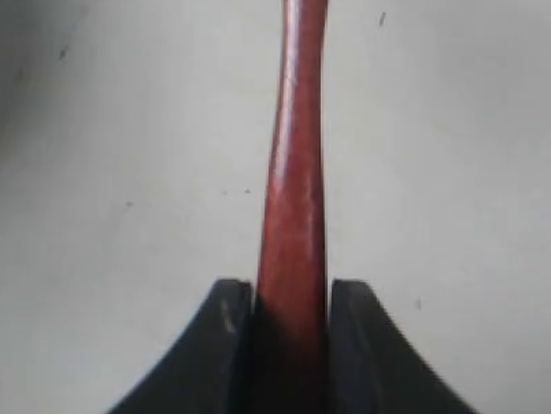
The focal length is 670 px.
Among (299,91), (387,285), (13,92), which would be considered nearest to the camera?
(299,91)

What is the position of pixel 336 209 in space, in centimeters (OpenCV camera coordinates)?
(2.1, 0.1, 23.2)

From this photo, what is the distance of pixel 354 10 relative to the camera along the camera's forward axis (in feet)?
0.74

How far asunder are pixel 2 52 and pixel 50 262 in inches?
2.54

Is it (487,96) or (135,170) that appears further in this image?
(487,96)

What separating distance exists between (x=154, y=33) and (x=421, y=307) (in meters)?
0.13

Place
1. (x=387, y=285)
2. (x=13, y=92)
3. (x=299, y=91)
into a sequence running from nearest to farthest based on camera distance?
(x=299, y=91) → (x=13, y=92) → (x=387, y=285)

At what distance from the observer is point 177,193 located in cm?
21.8

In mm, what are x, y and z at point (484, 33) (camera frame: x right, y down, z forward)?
(76, -63, 240)

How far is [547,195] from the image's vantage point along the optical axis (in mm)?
252

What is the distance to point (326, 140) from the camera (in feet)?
0.75

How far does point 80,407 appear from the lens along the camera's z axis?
0.715 ft

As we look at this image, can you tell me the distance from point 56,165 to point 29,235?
0.073 feet

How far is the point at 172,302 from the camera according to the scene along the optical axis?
22.1 centimetres

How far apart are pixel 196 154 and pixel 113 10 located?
5.2 cm

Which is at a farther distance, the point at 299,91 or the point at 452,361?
the point at 452,361

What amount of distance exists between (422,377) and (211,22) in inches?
6.20

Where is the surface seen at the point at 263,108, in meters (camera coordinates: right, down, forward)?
(-0.004, -0.033, 0.223)

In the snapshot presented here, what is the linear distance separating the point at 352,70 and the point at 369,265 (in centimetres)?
6.8

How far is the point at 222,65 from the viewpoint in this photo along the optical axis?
218 mm

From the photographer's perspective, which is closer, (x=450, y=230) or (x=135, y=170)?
(x=135, y=170)

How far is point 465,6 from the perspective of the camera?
0.24 meters

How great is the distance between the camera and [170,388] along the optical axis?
8.3 cm
